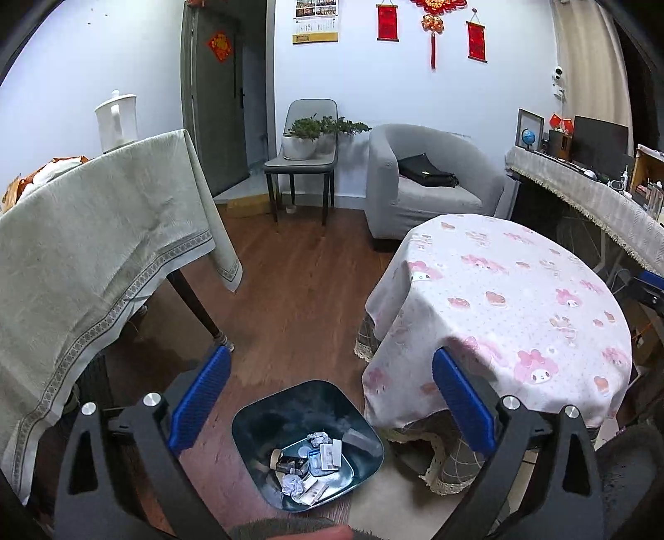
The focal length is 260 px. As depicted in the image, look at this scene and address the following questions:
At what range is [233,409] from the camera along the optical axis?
654 mm

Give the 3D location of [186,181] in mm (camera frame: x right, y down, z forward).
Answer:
(-297, -195, 442)

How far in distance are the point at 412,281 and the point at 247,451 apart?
44.5cm

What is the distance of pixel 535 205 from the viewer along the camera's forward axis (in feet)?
4.117

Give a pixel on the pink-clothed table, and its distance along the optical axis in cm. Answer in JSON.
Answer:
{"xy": [518, 299], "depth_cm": 28.3}

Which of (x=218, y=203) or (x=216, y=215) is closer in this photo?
(x=216, y=215)

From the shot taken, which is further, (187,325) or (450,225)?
(187,325)

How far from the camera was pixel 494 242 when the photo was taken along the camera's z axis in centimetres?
41.6

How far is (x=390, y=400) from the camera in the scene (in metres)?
0.336

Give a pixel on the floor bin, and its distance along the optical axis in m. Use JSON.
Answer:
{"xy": [306, 445], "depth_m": 0.567}

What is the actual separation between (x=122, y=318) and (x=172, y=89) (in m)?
2.080

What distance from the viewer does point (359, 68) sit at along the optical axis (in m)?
1.257

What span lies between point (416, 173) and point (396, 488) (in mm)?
1399

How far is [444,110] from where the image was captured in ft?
4.320

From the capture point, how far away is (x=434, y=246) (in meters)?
0.393

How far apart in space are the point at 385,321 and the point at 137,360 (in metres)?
0.935

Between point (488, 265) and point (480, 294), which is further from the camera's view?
point (488, 265)

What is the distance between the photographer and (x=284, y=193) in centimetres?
186.5

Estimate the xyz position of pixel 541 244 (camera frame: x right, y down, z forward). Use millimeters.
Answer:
(480, -69, 426)
